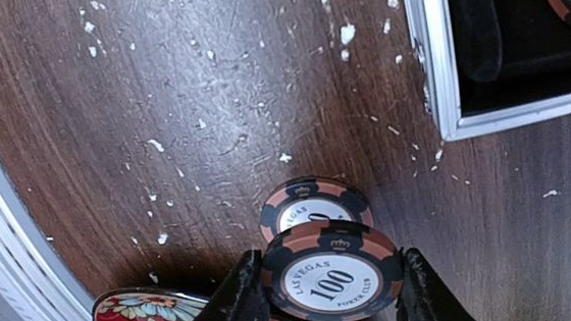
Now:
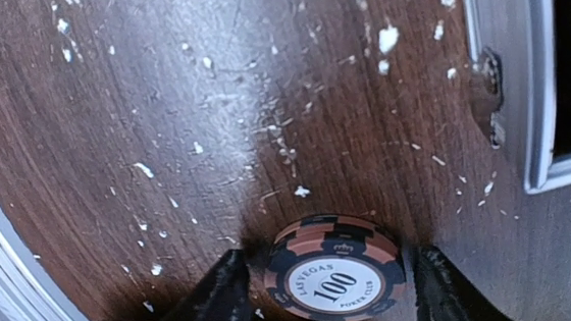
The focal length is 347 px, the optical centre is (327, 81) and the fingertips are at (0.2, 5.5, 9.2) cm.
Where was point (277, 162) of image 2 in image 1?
[265, 133]
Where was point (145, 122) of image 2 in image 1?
[158, 104]
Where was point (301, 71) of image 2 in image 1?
[282, 60]
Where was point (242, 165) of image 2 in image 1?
[237, 137]
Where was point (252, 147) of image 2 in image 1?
[245, 121]
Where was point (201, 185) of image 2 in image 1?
[204, 156]
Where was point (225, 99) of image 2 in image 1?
[224, 83]
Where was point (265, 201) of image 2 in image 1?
[256, 167]
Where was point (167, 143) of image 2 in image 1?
[177, 120]
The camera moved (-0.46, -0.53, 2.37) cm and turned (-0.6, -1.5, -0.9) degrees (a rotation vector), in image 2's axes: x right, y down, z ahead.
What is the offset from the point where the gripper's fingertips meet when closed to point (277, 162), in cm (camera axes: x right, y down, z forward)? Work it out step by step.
Match in image 1: (265, 133)
Lens distortion: small
Without the rotation = (265, 133) rotated by (0.6, 1.5, 0.9) degrees = (274, 128)
Parallax in y = 128 - 162 = -34 px
Pixels from centre = 128 - 81 = 47 px
Depth = (focal length × move down - pixels from centre × move ahead) / parallax = (347 × (-0.53) - 47 × 2.37) / (-34) = (-183.91 - 111.39) / (-34) = -295.3 / (-34) = 8.7 cm
Right of the camera = (x - centre x) × depth / focal length = (277 - 327) × 8.7 / 347 = -1.3 cm
Down from the camera = (y - centre y) × depth / focal length = (162 - 81) × 8.7 / 347 = 2.0 cm
From the fingertips = (right, down, depth) - fingertips = (-1.3, 2.0, 8.7) - (0.2, 5.5, 9.2) = (-1.5, -3.5, -0.5) cm
Is that point where the fingertips would close? no
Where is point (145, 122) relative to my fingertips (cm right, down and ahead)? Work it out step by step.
Match in image 1: (158, 104)
Lens distortion: significant, but it mostly cancels in the depth
Without the rotation = (158, 104) rotated by (0.6, 1.5, 0.9) degrees = (169, 98)
Parallax in x = 169 - 145 = 24 px
Pixels from centre = 169 - 327 = -158 px
Depth = (focal length × move right - pixels from centre × move ahead) / parallax = (347 × (-0.46) - (-158) × 2.37) / 24 = (-159.62 - (-374.46)) / 24 = 214.84 / 24 = 9.0 cm
Right of the camera ≈ -5.2 cm
Down from the camera ≈ 1.2 cm
From the fingertips = (right, down, depth) - fingertips = (-5.2, 1.2, 9.0) - (0.2, 5.5, 9.2) = (-5.4, -4.3, -0.2) cm
Is that point where the fingertips would close? no
